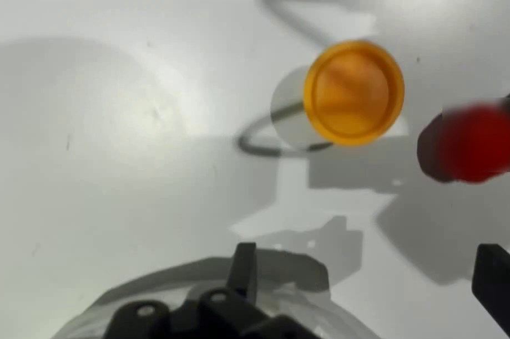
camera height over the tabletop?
~0.266 meters

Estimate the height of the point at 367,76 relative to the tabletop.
~0.051 meters

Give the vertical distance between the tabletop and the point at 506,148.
~0.044 meters

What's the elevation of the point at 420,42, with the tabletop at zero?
~0.000 meters

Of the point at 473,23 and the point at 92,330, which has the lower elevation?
The point at 473,23

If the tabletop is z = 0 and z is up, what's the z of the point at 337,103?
~0.051 meters

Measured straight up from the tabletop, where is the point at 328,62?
~0.052 meters

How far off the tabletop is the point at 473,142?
~0.044 meters

